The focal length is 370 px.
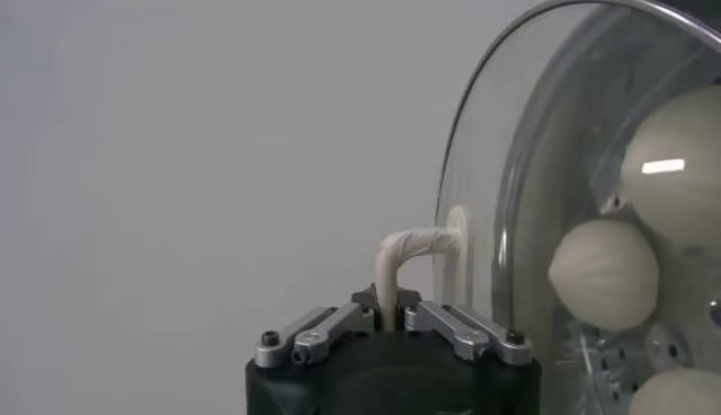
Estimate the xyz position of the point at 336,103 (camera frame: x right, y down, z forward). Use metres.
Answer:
(-0.033, -0.148, 0.498)

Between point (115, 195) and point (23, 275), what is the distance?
15.5 cm

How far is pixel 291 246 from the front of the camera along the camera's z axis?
495mm

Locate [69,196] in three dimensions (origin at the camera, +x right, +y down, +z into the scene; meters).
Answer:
(-0.381, -0.022, 0.481)

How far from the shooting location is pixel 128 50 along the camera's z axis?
48.2 centimetres

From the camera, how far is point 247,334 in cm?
48.9

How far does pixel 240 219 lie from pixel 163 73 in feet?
0.70

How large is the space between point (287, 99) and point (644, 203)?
1.356ft

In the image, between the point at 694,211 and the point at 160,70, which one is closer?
the point at 694,211

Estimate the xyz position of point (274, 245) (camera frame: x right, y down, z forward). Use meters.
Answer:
(-0.114, 0.042, 0.493)

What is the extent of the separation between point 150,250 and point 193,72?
0.24m

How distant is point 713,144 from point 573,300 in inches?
5.04

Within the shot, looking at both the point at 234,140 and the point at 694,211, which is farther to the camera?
the point at 234,140

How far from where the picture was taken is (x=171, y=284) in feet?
1.59

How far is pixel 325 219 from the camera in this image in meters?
0.50

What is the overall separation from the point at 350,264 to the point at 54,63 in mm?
462

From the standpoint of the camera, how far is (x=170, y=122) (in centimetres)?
48.4

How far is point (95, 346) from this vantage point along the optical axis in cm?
47.9

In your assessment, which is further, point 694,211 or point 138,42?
point 138,42

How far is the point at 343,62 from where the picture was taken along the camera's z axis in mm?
494

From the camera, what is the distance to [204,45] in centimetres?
48.4
